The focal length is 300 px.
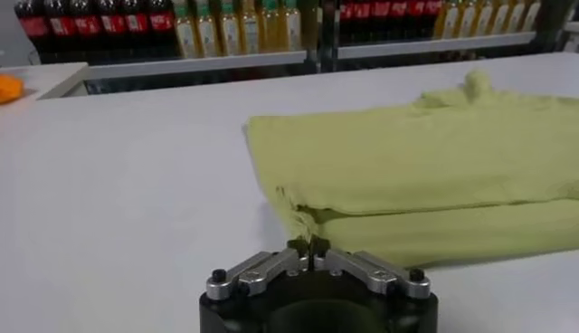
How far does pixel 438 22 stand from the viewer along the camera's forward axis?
1.141 meters

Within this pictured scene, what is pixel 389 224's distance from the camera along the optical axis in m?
0.266

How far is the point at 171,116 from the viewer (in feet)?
1.474

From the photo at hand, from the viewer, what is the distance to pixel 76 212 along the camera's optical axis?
0.278 metres

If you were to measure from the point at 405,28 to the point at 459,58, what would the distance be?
0.418 metres

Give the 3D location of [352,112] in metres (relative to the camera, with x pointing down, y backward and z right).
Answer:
(-0.086, -0.441, 0.093)

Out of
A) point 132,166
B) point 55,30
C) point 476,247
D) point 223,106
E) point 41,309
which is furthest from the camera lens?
point 55,30

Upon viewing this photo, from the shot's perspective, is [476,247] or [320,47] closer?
[476,247]

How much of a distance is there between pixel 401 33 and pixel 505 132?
2.956 feet

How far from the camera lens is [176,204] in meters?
0.284

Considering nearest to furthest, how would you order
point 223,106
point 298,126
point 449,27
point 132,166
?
1. point 132,166
2. point 298,126
3. point 223,106
4. point 449,27

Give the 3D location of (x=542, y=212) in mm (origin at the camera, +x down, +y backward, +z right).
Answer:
(37, -267, 228)

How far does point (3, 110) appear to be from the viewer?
48.1cm

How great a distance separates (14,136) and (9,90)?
213 mm

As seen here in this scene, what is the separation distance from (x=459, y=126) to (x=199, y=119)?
0.360 metres

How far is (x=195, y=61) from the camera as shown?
990 millimetres

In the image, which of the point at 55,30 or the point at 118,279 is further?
the point at 55,30

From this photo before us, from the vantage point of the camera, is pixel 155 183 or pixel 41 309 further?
pixel 155 183

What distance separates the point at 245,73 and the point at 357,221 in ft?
3.428

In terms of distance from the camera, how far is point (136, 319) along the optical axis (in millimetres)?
192

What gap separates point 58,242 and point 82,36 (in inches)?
36.27

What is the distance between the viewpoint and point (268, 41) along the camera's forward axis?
3.409 feet

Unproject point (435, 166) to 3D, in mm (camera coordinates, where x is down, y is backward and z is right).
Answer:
(-5, -319, 157)
